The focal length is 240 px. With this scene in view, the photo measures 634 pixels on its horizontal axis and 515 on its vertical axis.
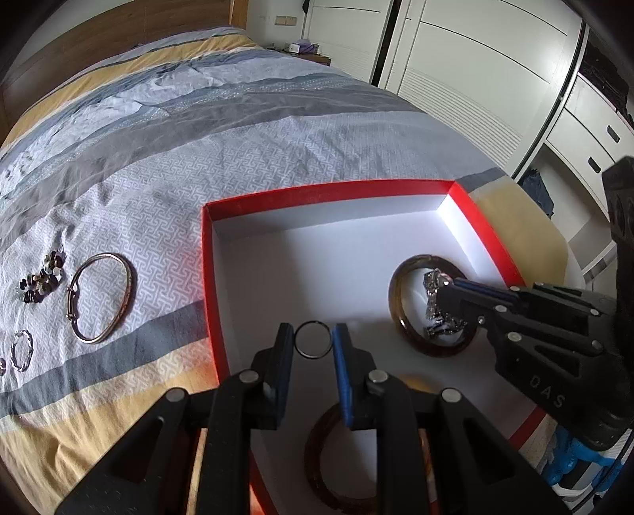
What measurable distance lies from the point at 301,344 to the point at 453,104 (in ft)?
3.99

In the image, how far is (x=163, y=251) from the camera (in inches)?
5.72

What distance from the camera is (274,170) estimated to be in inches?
7.94

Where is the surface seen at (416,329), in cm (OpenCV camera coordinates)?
(6.6, 4.0, 14.3)

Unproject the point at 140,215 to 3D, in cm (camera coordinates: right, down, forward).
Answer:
(-14.0, -4.1, 15.8)

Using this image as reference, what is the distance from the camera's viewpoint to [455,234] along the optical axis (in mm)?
197

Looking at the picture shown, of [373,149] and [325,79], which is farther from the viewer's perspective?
[325,79]

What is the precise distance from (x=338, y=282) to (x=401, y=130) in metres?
0.28

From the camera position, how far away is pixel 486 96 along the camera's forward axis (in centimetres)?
63.4

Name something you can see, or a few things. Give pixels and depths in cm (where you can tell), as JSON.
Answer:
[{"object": "small twisted ring", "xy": [22, 351]}, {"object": "red box", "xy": [206, 254], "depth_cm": 11.6}, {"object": "thin dark ring", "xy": [313, 341]}, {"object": "chain", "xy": [431, 285]}, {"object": "gold bangle", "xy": [103, 297]}]

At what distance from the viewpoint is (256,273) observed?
15.0cm

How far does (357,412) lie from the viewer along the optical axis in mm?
69

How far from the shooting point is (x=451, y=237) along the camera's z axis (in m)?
0.20

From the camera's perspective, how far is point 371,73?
105.3 centimetres

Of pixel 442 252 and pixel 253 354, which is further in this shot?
pixel 442 252

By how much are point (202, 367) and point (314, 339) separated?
0.06m

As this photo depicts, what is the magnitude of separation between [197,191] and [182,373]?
0.14 meters

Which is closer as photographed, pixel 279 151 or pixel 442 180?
pixel 442 180
